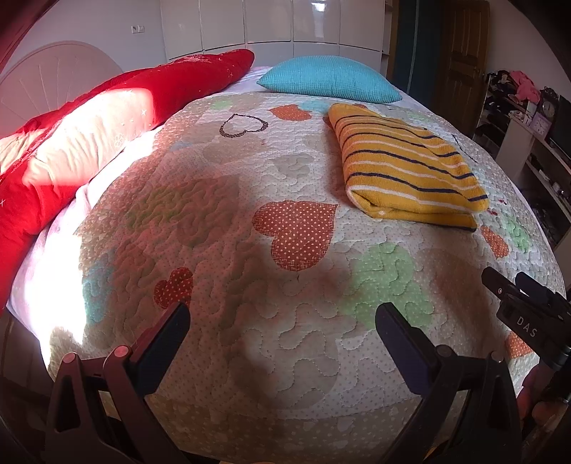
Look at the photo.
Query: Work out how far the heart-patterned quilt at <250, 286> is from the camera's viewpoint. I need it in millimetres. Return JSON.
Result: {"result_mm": 183}
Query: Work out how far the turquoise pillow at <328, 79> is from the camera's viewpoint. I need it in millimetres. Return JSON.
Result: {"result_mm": 497}
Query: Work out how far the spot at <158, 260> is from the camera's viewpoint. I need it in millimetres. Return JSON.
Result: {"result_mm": 199}
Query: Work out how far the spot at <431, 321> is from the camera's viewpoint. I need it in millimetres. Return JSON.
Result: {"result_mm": 151}
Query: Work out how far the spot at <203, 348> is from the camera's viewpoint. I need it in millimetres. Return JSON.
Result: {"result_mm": 144}
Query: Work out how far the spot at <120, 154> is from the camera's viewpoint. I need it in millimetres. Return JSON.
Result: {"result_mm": 397}
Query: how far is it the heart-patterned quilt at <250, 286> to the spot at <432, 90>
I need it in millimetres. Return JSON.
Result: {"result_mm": 3514}
